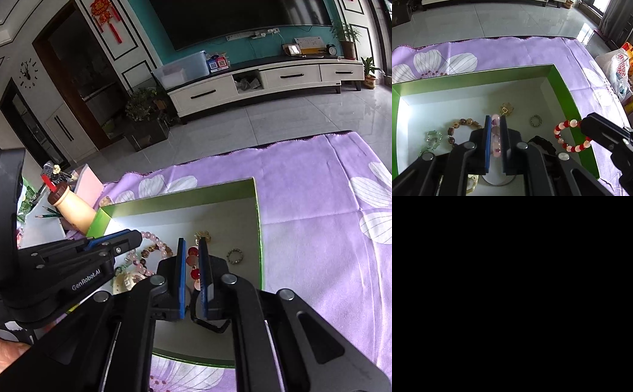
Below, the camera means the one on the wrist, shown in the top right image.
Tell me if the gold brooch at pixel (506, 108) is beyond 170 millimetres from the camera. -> Yes.
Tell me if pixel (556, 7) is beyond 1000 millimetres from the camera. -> Yes.
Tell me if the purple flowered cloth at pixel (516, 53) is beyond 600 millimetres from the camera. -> No.
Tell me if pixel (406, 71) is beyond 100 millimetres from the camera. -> Yes.
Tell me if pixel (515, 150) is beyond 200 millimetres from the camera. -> No.
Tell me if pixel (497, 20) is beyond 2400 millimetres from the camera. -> No.
